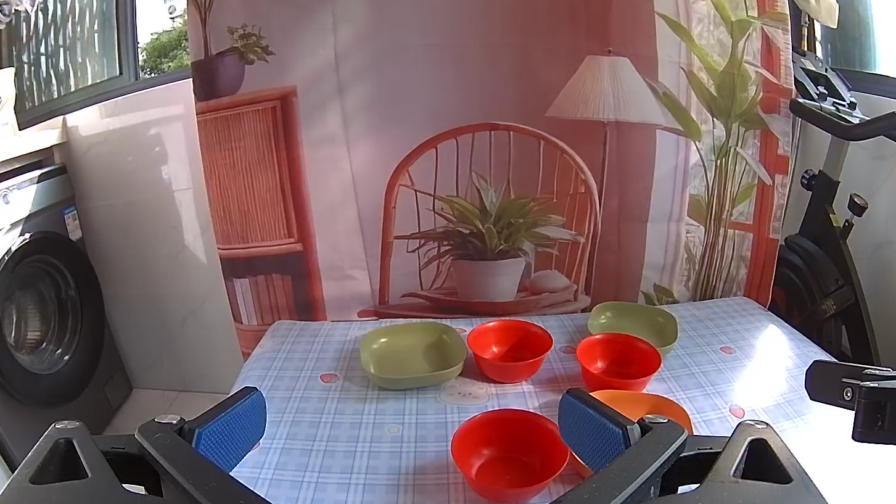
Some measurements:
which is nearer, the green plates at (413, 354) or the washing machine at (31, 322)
green plates

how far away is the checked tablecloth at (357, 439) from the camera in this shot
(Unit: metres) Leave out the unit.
0.491

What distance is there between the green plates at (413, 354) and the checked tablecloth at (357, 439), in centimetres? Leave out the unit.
18.1

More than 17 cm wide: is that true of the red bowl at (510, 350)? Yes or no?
No.

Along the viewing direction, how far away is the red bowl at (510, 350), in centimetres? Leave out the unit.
61.8

